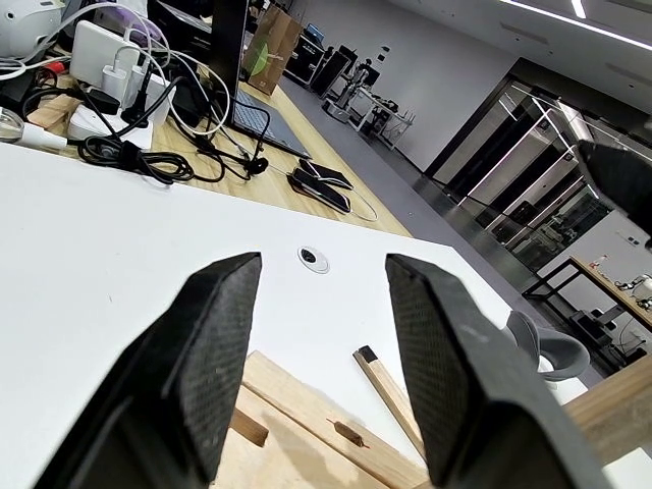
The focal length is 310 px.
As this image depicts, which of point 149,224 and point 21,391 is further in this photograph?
point 149,224

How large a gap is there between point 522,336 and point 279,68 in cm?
119.3

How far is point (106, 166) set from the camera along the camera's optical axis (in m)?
0.371

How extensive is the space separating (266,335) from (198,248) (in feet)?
0.428

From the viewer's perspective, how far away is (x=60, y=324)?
0.221 meters

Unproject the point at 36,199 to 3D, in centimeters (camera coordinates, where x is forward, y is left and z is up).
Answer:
(28.3, 26.6, 4.9)

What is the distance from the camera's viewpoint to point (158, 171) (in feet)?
1.328

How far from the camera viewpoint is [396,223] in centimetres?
88.6

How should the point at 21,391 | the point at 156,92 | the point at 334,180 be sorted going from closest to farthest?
the point at 21,391 < the point at 156,92 < the point at 334,180

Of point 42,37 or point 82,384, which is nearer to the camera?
point 82,384

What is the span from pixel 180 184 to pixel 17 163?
0.539 ft

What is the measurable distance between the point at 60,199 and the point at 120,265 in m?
0.095

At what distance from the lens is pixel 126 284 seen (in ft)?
0.897

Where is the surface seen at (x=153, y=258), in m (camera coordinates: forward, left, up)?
(0.310, 0.171, -0.006)

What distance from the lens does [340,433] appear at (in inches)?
9.91

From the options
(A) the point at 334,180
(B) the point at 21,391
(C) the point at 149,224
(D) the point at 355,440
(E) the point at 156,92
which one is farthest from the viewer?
(A) the point at 334,180

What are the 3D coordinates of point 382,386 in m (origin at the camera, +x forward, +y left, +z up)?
(0.343, -0.065, -0.149)

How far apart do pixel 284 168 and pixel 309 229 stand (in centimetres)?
24.9

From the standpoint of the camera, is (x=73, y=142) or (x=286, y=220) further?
(x=286, y=220)

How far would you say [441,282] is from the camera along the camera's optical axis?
0.071m

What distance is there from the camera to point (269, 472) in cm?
20.3

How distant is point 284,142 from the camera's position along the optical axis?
2.747 ft

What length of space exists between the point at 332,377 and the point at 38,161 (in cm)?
37.8
